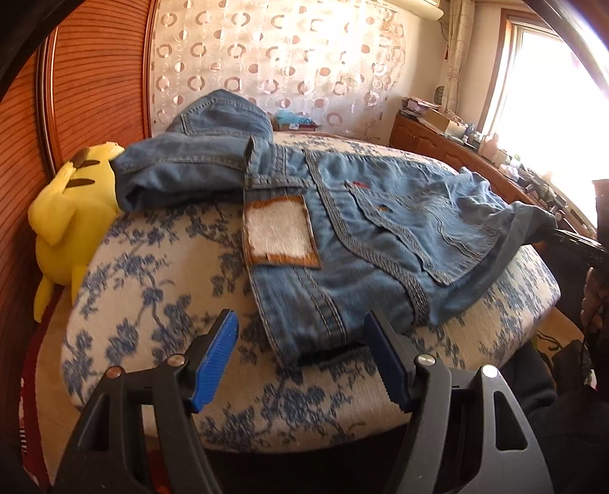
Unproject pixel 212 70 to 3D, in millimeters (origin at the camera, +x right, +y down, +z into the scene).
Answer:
(-749, -1514, 1384)

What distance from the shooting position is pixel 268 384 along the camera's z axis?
0.375 feet

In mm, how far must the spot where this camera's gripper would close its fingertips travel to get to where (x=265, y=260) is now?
42

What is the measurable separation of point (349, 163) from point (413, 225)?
0.12m

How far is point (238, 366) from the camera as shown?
0.12 m

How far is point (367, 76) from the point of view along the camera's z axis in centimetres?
162.2

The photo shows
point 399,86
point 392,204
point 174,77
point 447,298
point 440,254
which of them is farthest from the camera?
point 399,86

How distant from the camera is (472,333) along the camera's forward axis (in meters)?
0.15

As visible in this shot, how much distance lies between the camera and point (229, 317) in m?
0.11

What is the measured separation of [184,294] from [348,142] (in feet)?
1.46

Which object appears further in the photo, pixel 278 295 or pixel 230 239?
pixel 230 239

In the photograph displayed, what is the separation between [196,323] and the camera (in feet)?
0.44

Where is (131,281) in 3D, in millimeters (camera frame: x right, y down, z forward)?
(-130, 22, 141)

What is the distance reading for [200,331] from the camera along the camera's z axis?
0.13m

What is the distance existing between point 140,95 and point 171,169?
3.609 feet

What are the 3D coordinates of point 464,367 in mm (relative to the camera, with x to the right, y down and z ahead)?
(124, 88, 131)

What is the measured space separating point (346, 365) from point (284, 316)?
0.05m

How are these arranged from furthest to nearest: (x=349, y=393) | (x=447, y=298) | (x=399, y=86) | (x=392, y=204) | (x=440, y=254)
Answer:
(x=399, y=86) → (x=392, y=204) → (x=440, y=254) → (x=447, y=298) → (x=349, y=393)

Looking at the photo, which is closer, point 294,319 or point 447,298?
point 294,319

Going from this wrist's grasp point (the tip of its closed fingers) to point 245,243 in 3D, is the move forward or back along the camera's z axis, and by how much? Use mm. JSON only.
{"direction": "forward", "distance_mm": 27}

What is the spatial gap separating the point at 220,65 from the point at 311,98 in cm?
86.9

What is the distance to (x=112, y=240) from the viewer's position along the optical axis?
0.16 m

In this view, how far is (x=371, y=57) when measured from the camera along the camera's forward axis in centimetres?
148.6

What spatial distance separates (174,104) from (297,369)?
2.23m

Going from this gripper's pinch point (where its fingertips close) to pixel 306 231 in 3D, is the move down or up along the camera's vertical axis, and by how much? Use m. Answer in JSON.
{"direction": "up", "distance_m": 0.051}

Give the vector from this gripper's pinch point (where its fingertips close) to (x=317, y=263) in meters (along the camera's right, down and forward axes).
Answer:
(0.010, -0.028, 0.025)

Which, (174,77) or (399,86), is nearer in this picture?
(174,77)
